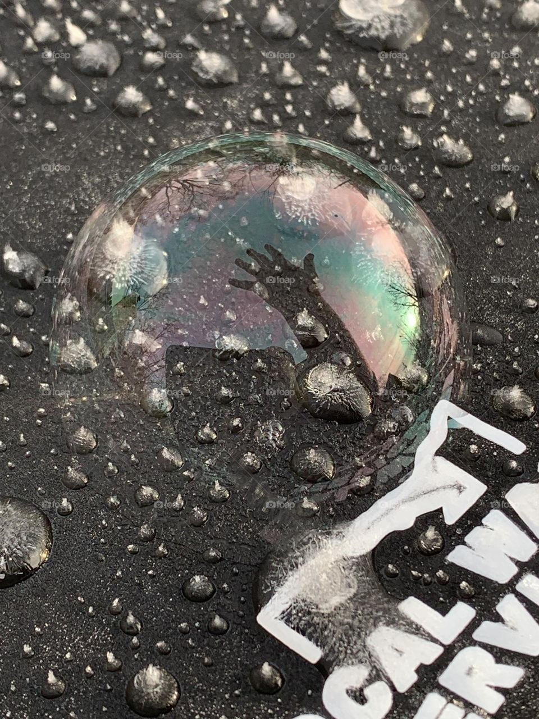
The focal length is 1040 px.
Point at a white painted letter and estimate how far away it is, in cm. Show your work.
Pixel: (479, 678)
Edges: (446, 669), (514, 686)
Size in the image = √((514 - 446)² + (686 - 669)²) = 70 px
Physical size ≈ 1.1 cm
Distance = focal length × physical size / size in the image = 1040 × 1.1 / 70 = 16.3 cm
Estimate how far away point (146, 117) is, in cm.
18.7
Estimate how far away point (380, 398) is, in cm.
15.1
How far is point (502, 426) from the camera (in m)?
0.175
